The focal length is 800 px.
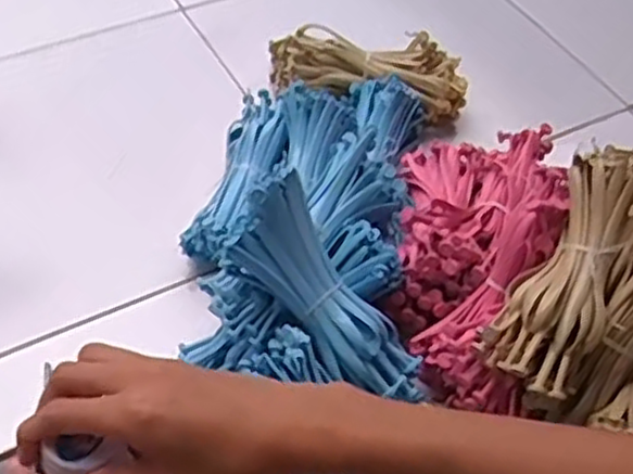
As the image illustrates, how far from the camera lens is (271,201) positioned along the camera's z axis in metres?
0.620

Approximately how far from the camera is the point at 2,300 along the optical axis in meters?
0.896

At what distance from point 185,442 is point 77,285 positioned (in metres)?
0.588

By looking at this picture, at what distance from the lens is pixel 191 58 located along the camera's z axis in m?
0.899

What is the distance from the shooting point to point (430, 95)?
864 mm

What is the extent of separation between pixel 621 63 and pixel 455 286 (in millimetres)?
920

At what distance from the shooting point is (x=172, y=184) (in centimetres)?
84.4

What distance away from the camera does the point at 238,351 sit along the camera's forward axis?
2.146ft

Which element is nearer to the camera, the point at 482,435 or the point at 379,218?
the point at 482,435

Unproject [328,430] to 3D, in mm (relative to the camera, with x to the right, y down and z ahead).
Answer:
(5, 85, 345)

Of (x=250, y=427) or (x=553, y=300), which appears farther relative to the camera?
(x=553, y=300)

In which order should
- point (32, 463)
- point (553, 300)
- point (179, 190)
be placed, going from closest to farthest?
point (32, 463)
point (553, 300)
point (179, 190)

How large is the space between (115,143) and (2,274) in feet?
0.662

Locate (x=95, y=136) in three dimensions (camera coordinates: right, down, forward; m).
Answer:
(-0.228, -0.102, 0.838)

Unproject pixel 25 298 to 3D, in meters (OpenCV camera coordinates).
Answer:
(-0.325, 0.071, 0.896)

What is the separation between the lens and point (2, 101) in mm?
830

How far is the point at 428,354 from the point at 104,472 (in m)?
0.353

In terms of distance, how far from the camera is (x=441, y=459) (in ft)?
1.112

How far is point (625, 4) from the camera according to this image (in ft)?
4.292

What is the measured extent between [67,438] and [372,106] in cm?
56.5

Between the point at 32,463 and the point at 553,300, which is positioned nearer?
the point at 32,463

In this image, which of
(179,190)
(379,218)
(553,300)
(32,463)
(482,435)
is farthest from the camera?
(179,190)

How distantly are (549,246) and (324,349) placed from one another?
0.193 metres
